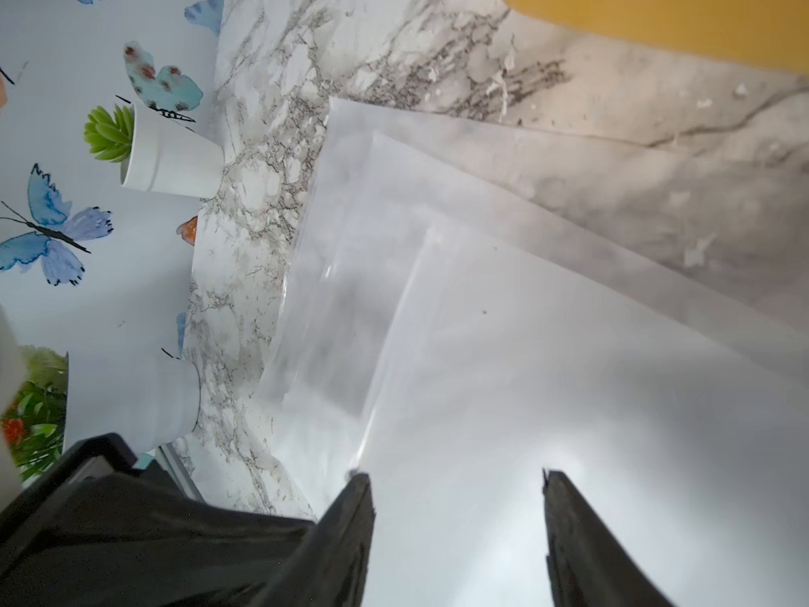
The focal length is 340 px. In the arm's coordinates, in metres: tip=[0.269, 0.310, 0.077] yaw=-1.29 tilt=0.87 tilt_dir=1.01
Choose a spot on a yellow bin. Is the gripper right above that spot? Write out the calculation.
Yellow bin: at (802, 36)
Going straight down, the gripper lands at: (544, 447)
Error right in the picture ~ 0.089 m
Error up in the picture ~ 0.127 m
Picture right, in the arm's axes = (cos(yaw), sin(yaw)) = (cos(-1.29), sin(-1.29)) = (0.277, -0.961)
Picture up, in the arm's axes = (-sin(yaw), cos(yaw)) = (0.961, 0.277)
Move = error right * picture right + error up * picture up = 0.089 * (0.277, -0.961) + 0.127 * (0.961, 0.277) = (0.147, -0.050) m
Target = tip + move = (0.269, 0.310) + (0.147, -0.050) = (0.416, 0.260) m
Distance to move = sqrt(0.147**2 + (-0.050)**2) = 0.155 m
Lined up (within 0.02 m)? 0.155 >= 0.02, so no
